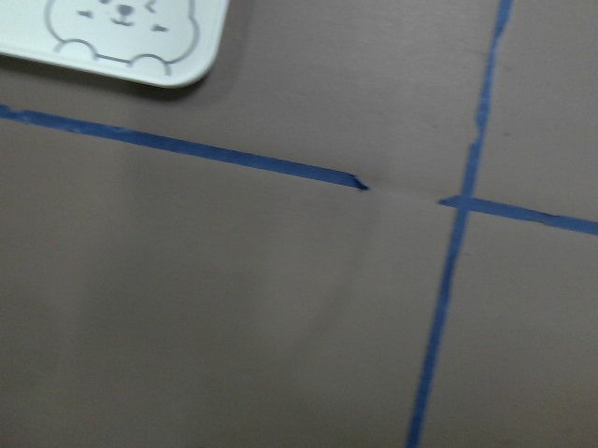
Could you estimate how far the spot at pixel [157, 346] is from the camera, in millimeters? approx. 318 millimeters
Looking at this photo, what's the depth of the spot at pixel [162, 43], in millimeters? approx. 321 millimeters
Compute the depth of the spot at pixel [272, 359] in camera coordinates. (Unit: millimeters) approx. 321 millimeters
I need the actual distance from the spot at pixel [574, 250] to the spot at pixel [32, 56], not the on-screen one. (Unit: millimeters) approx. 428 millimeters
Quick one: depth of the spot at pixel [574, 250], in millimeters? approx. 328 millimeters
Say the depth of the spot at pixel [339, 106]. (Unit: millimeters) approx. 325 millimeters
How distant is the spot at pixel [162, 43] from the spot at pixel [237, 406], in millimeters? approx. 275 millimeters
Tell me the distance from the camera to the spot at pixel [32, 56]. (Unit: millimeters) approx. 313 millimeters
